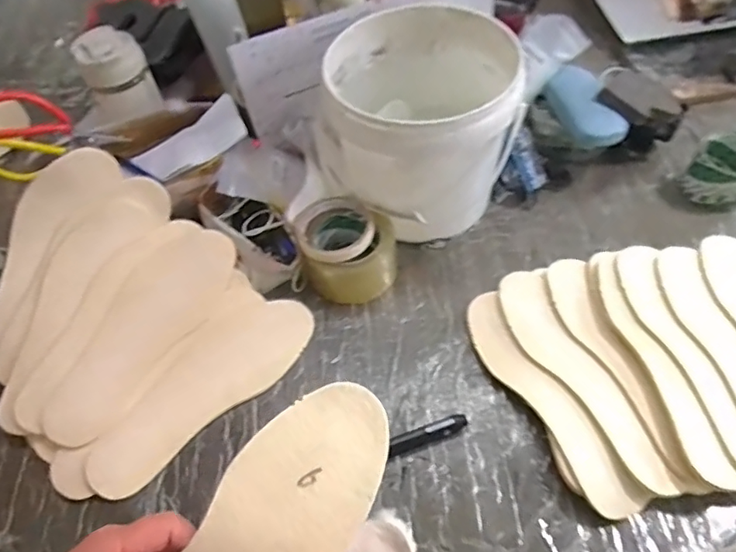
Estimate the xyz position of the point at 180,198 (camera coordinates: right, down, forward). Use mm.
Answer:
(-230, -94, 685)

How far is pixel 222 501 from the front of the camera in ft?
1.17

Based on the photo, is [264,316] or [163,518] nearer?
[163,518]

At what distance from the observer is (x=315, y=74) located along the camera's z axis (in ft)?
2.23

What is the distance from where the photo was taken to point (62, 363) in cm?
59.7

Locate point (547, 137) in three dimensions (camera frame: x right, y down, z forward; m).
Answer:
(0.240, -0.184, 0.747)

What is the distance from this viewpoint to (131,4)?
867 mm

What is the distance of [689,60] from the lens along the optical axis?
2.721 feet

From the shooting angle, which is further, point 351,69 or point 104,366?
point 351,69

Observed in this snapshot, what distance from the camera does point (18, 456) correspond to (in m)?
0.57

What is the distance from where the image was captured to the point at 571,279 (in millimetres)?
614

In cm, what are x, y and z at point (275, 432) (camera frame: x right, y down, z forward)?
(-6.2, 10.5, 36.6)

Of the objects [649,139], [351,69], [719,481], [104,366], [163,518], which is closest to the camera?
[163,518]

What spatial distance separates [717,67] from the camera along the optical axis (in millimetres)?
795

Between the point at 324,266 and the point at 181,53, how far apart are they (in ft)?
1.35

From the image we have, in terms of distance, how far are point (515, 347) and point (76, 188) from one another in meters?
0.51

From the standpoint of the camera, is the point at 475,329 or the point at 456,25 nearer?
the point at 475,329

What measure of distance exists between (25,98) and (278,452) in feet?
1.72

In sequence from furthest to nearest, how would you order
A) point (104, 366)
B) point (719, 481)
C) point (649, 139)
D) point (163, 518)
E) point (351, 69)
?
point (649, 139) > point (351, 69) > point (104, 366) > point (719, 481) > point (163, 518)

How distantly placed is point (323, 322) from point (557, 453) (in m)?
0.28

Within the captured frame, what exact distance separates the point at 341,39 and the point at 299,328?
325 mm

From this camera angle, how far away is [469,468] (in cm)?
53.3

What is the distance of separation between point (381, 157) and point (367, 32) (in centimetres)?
16.4
